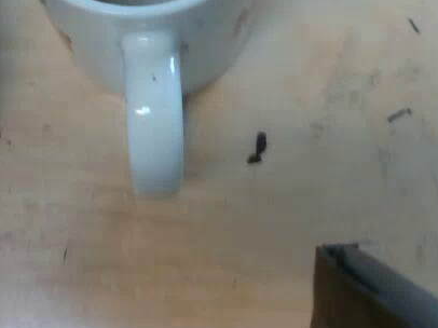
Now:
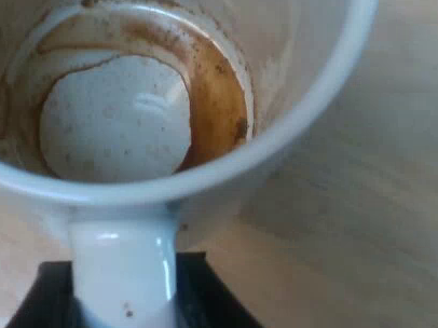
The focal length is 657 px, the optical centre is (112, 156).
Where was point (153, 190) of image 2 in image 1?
moved
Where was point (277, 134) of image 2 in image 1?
moved
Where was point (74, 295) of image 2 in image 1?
moved
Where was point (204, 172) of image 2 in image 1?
moved
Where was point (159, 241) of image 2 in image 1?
moved
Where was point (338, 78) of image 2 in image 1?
moved
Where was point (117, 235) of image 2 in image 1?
moved
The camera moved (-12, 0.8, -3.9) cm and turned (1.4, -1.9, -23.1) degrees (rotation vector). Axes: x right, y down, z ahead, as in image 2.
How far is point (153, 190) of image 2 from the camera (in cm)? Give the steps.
Same point in image 1: it moved, so can't triangulate
Depth by eye ≈ 8.8 cm
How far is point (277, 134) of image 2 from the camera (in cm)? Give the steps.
Same point in image 1: it moved, so can't triangulate
Depth by eye ≈ 9.0 cm
